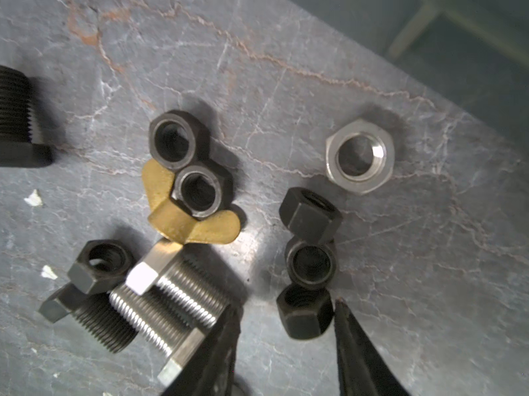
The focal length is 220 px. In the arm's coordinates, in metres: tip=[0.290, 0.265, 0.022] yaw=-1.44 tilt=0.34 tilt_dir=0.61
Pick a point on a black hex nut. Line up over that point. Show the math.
Black hex nut: pixel (304, 313)
Where the gripper would land: (291, 322)
Offset right in the picture ≈ 0.005 m
Offset up in the picture ≈ 0.007 m
Picture right, in the arm's axes = (cos(yaw), sin(yaw)) = (cos(-1.44), sin(-1.44)) = (0.130, -0.991)
Picture up, in the arm's axes = (-sin(yaw), cos(yaw)) = (0.991, 0.130)
Move = offset right × picture right + offset up × picture up = 0.005 × (0.130, -0.991) + 0.007 × (0.991, 0.130) = (0.008, -0.004) m
Target = tip + move = (0.290, 0.265) + (0.008, -0.004) = (0.298, 0.261) m
Distance to move = √(0.008² + (-0.004)²) = 0.009 m
Already lined up (within 0.02 m)? 0.009 < 0.02, so yes
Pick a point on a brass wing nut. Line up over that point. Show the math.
Brass wing nut: pixel (192, 219)
Where the gripper would land: (291, 322)
Offset right in the picture ≈ -0.043 m
Offset up in the picture ≈ 0.040 m
Picture right, in the arm's axes = (cos(yaw), sin(yaw)) = (cos(-1.44), sin(-1.44)) = (0.130, -0.991)
Picture up, in the arm's axes = (-sin(yaw), cos(yaw)) = (0.991, 0.130)
Move = offset right × picture right + offset up × picture up = -0.043 × (0.130, -0.991) + 0.040 × (0.991, 0.130) = (0.034, 0.048) m
Target = tip + move = (0.290, 0.265) + (0.034, 0.048) = (0.324, 0.313) m
Distance to move = √(0.034² + 0.048²) = 0.059 m
Already lined up (within 0.02 m)? 0.059 ≥ 0.02, so no
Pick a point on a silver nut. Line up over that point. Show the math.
Silver nut: pixel (358, 155)
Where the gripper would land: (291, 322)
Offset right in the picture ≈ 0.025 m
Offset up in the picture ≈ 0.065 m
Picture right, in the arm's axes = (cos(yaw), sin(yaw)) = (cos(-1.44), sin(-1.44)) = (0.130, -0.991)
Picture up, in the arm's axes = (-sin(yaw), cos(yaw)) = (0.991, 0.130)
Move = offset right × picture right + offset up × picture up = 0.025 × (0.130, -0.991) + 0.065 × (0.991, 0.130) = (0.068, -0.016) m
Target = tip + move = (0.290, 0.265) + (0.068, -0.016) = (0.358, 0.249) m
Distance to move = √(0.068² + (-0.016)²) = 0.070 m
Already lined up (within 0.02 m)? 0.070 ≥ 0.02, so no
